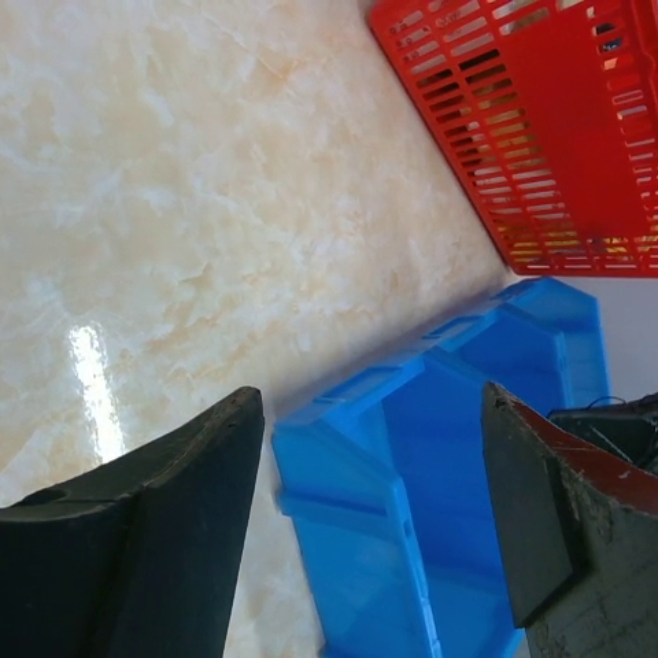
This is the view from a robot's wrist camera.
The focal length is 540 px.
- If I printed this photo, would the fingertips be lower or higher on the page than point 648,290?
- lower
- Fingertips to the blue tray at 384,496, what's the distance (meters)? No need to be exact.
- 0.18 meters
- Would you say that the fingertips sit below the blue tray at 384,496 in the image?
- no
